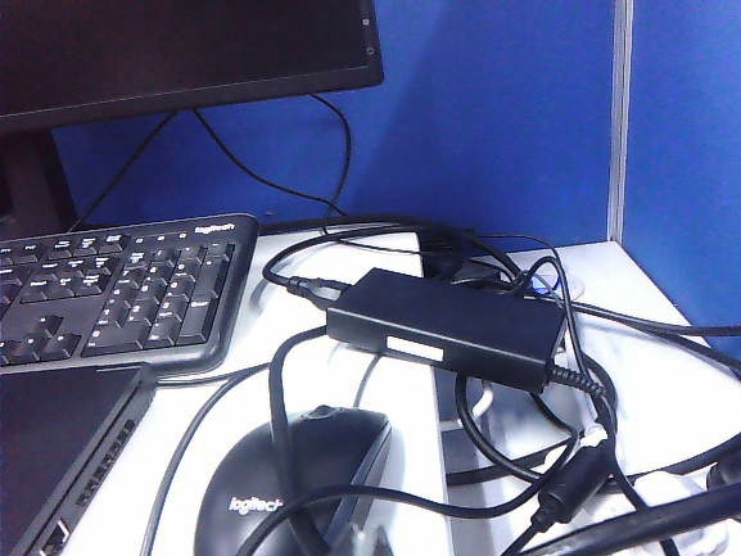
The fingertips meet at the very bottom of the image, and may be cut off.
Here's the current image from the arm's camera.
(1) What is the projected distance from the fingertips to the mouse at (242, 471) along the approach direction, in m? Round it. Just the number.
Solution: 0.09
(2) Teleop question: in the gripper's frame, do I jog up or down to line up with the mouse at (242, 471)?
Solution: down
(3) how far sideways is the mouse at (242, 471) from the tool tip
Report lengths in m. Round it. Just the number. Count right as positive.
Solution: -0.06
